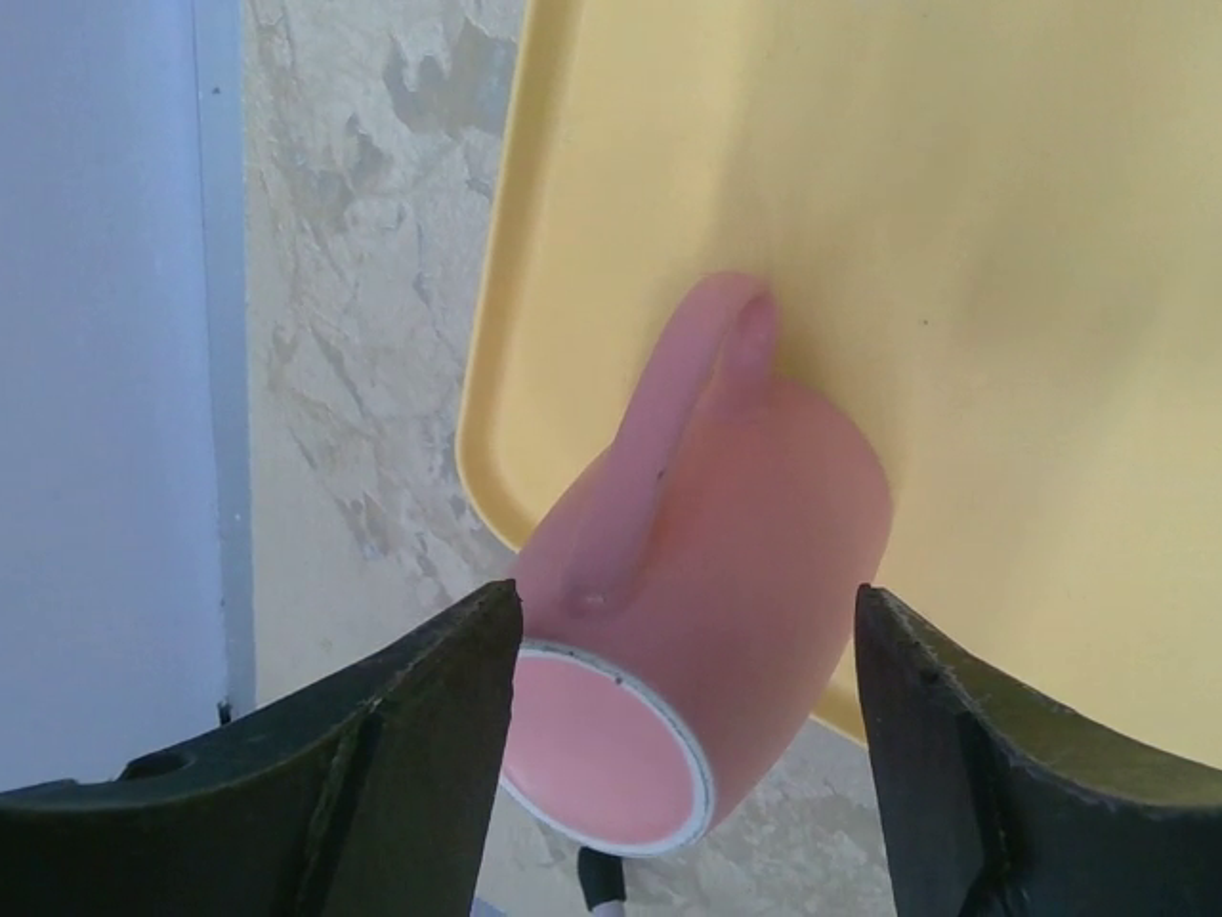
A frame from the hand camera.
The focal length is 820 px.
If x were measured leftward from the right edge, which of the yellow tray @ (1131, 228) and the image centre would have the higher x, the object or the centre? Answer: The centre.
If the camera pans right, does the yellow tray @ (1131, 228) leave the frame earlier or later than whatever is at the centre right now? Answer: Later.
